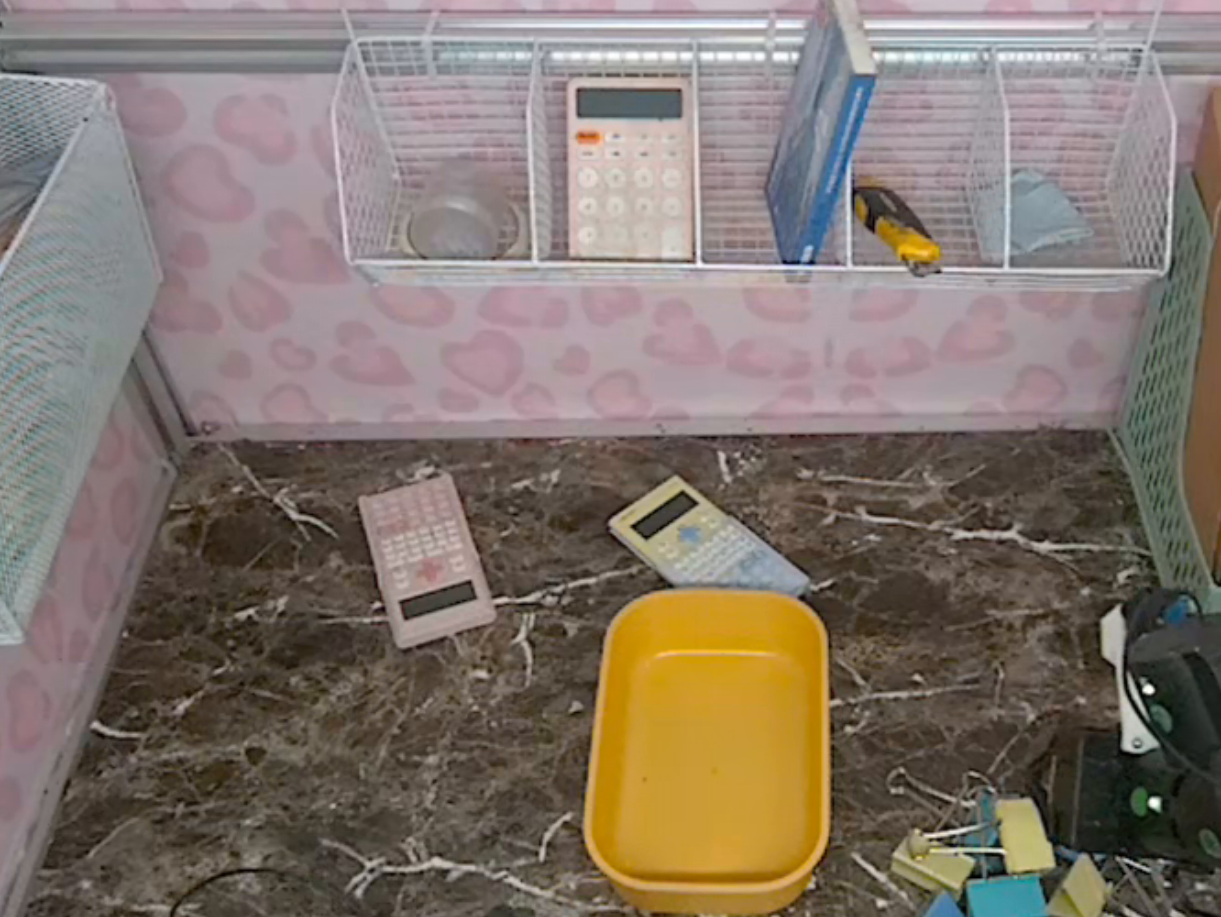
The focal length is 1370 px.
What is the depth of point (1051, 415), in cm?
126.8
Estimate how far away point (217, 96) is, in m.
1.029
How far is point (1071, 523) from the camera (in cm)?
116.4
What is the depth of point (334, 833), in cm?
98.4
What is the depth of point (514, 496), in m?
1.188
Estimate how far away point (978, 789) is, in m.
0.991
